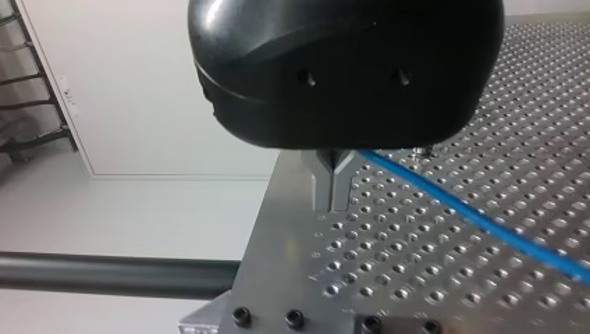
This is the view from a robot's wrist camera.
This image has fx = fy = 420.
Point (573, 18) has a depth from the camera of 0.70m.
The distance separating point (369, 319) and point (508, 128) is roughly 0.27m.
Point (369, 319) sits 0.23m from the camera.
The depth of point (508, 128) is 0.41m.
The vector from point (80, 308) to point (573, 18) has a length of 1.33m.
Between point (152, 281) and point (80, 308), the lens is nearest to point (152, 281).
